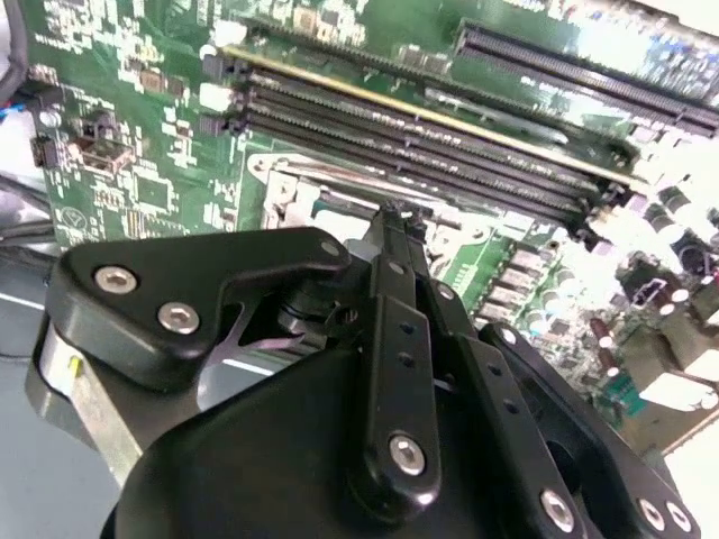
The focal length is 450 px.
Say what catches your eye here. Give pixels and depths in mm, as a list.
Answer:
- cover (296,191): 181 mm

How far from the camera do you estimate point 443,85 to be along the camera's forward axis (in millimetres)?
151

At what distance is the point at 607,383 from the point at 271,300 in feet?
0.657

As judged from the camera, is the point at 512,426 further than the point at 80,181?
No

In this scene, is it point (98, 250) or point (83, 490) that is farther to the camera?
point (83, 490)

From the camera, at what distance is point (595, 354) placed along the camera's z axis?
220 mm

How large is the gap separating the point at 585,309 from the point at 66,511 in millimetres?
237

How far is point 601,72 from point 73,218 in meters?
0.229

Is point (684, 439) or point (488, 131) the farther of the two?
point (684, 439)

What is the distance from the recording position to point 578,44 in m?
0.139

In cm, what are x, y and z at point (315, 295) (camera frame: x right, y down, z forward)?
(-1.0, 0.7, 10.6)

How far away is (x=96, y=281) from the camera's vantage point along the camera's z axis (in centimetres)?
7.0

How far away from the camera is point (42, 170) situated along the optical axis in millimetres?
216

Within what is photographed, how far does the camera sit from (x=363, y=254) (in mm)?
128

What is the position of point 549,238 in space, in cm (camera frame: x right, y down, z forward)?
(8.0, -1.2, 18.4)

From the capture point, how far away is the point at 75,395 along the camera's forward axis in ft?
0.243

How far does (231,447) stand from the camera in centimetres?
6.0
